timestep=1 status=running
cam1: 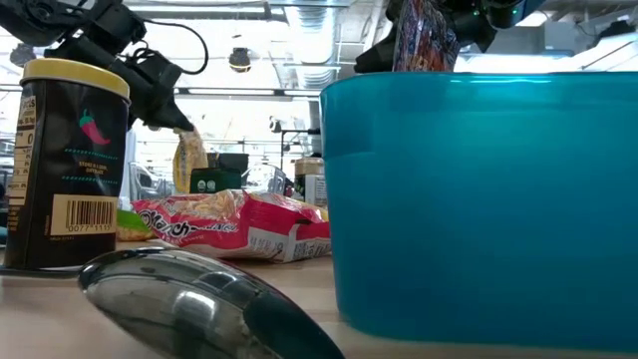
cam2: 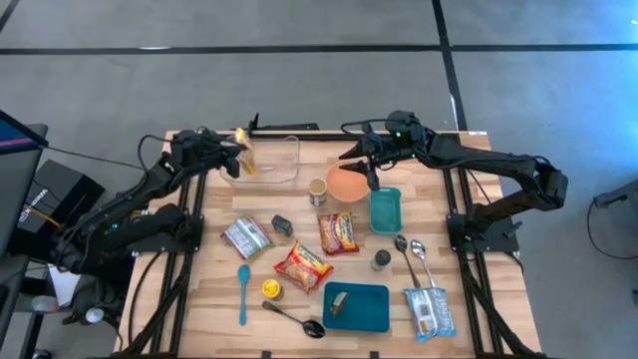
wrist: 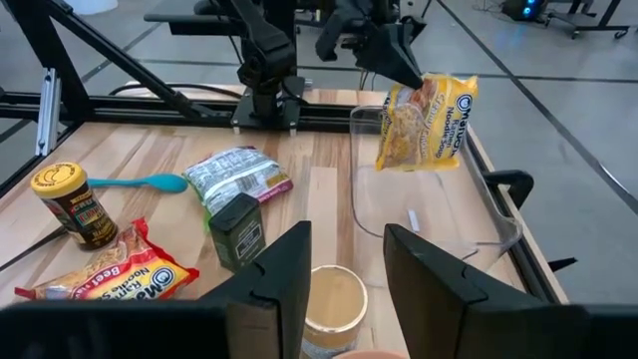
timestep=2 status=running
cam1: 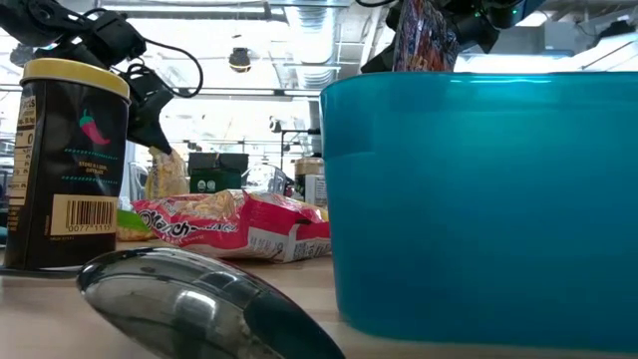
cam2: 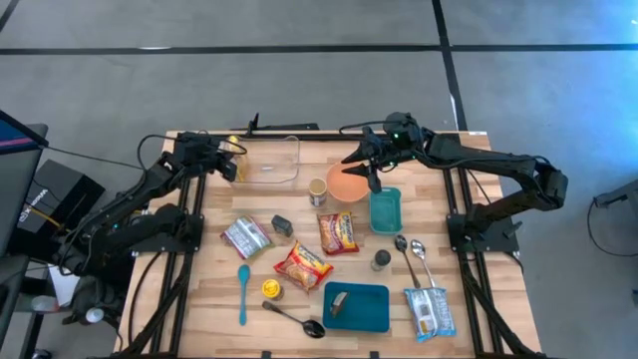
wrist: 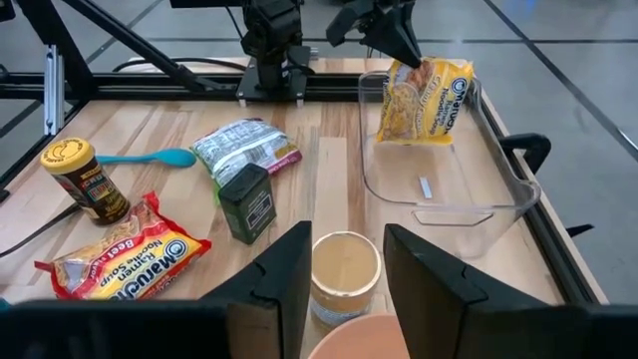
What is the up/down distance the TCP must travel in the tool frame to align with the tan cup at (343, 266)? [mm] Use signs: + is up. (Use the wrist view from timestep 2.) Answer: -97
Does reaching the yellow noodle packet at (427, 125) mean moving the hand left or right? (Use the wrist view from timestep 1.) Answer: right
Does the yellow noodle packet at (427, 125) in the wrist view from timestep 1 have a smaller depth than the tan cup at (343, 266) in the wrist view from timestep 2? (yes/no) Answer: no
